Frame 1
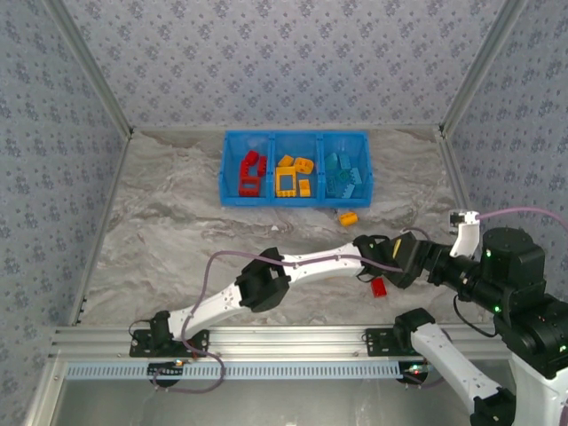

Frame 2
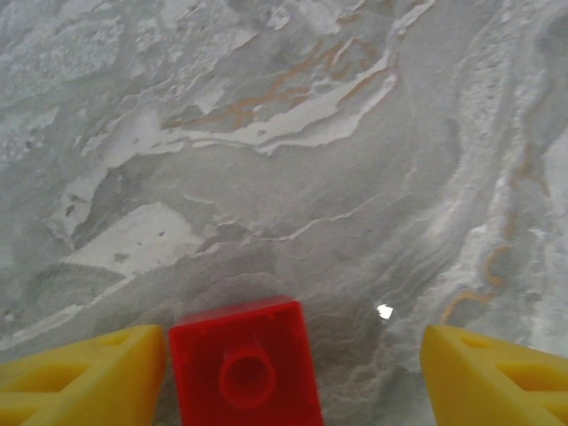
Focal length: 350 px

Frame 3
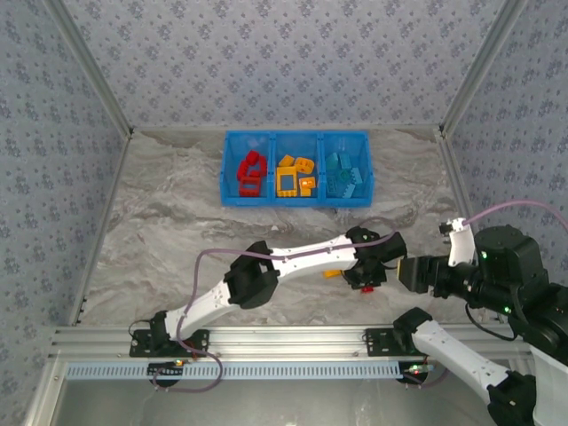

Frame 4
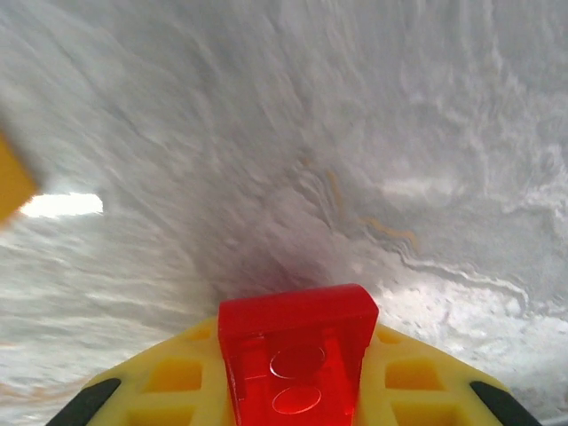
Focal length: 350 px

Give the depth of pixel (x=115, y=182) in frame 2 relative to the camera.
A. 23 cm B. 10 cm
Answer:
B.
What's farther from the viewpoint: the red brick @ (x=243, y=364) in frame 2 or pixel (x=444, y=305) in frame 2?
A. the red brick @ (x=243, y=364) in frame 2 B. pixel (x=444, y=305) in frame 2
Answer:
B.
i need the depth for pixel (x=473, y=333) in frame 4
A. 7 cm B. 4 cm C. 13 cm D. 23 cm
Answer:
C.
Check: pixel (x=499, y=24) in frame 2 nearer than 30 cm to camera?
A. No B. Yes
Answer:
B.
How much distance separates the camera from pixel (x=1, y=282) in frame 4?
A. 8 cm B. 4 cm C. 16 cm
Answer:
A.
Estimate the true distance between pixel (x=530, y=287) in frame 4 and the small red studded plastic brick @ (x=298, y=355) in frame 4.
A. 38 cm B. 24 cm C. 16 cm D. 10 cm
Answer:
D.
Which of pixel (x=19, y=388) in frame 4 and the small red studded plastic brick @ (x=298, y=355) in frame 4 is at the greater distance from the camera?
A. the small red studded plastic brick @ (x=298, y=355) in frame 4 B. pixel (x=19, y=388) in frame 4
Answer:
B.
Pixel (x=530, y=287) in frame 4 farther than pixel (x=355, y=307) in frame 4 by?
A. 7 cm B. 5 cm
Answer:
B.
